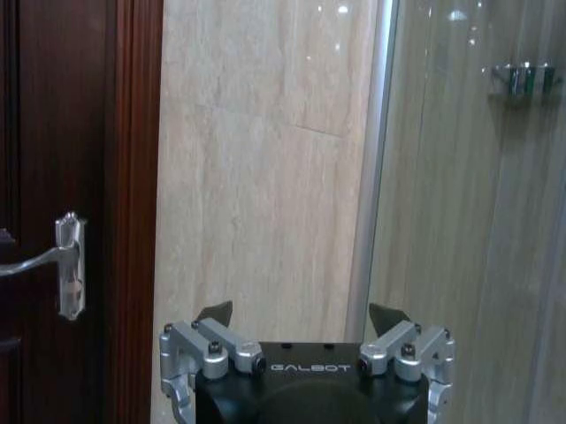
### How far is the spot at x=187, y=308 away from the dark door at x=53, y=177, in m? Answer in a sentence.
The spot at x=187, y=308 and the dark door at x=53, y=177 are 0.282 m apart.

### Which is farther from the spot the photo was taken from, the spot at x=403, y=151 or the dark door at x=53, y=177? Answer in a sentence.
Between the spot at x=403, y=151 and the dark door at x=53, y=177, the more distant from the lens is the spot at x=403, y=151.

### The spot at x=300, y=336 vs the spot at x=65, y=379: is the first one nearer the camera?
No.

### checking depth order, the spot at x=307, y=231 or the spot at x=187, y=308 nearer the camera? Answer in a sentence.
Between the spot at x=307, y=231 and the spot at x=187, y=308, the one closer to the camera is the spot at x=187, y=308.

### does the spot at x=295, y=19 sit further than 1 m away from the lens
No.

### Say the depth of the spot at x=306, y=90. Measure in m. Answer in a sentence.
The spot at x=306, y=90 has a depth from the camera of 0.641 m.

